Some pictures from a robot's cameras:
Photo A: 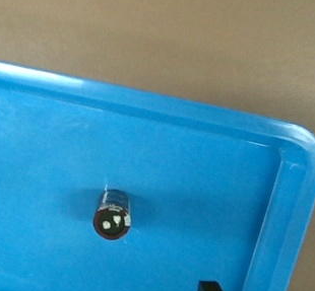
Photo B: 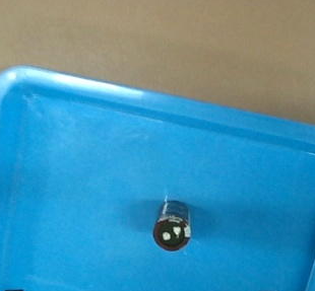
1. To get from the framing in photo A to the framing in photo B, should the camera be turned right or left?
left
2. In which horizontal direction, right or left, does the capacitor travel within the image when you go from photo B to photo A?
left
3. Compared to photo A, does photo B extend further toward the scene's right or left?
left
